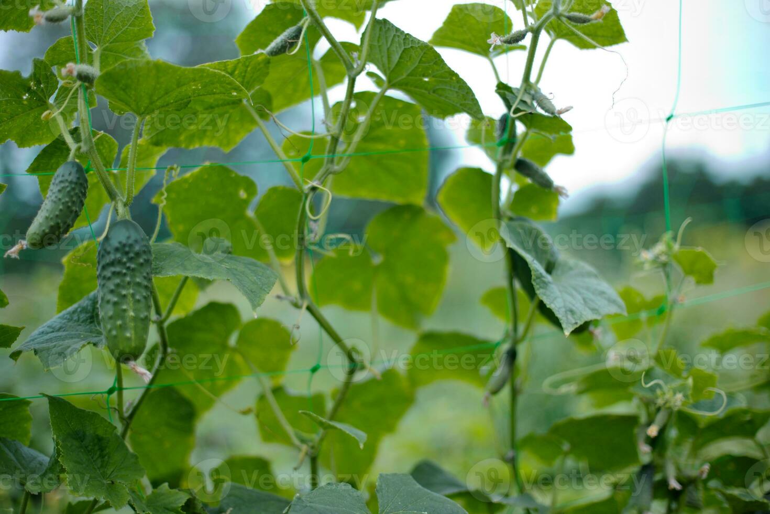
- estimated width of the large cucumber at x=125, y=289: 3.6 centimeters.
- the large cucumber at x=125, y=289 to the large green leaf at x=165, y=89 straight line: 14.4 centimeters.
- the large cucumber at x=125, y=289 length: 9.7 centimeters.
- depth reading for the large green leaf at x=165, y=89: 58.7 centimeters.
